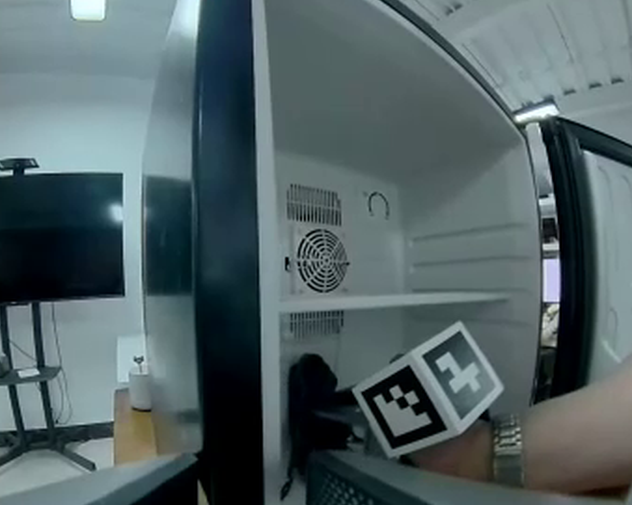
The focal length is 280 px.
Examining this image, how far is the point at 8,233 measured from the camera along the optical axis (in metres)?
0.94

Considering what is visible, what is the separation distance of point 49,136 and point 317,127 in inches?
89.00

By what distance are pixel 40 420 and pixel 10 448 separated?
1.000 feet

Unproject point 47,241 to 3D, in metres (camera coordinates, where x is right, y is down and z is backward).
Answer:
(-1.352, -0.128, -1.061)

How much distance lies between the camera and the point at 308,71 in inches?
8.84

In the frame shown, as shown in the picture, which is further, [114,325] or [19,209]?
[114,325]

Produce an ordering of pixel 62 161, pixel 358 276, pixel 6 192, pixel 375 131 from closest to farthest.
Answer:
pixel 375 131, pixel 358 276, pixel 6 192, pixel 62 161

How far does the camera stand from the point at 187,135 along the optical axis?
0.10 m

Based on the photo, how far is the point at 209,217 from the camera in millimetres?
87

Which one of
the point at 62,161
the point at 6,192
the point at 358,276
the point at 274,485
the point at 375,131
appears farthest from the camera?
the point at 62,161

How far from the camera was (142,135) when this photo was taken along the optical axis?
185.6 centimetres

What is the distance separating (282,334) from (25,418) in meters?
2.17

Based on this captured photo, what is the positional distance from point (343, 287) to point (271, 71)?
0.868 feet

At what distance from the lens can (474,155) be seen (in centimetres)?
37.8

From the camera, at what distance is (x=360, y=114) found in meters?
0.30

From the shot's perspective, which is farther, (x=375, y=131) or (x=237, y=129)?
(x=375, y=131)

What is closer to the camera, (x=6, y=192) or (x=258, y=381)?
(x=258, y=381)

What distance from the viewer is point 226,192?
0.283 feet

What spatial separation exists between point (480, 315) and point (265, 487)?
373 millimetres

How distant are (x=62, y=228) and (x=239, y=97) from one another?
163.2 cm

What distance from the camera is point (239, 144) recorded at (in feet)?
0.30

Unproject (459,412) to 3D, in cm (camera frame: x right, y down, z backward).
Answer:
(9.8, 9.8, -16.1)

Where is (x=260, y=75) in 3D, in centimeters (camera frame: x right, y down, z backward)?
(-1.8, -6.9, -10.2)
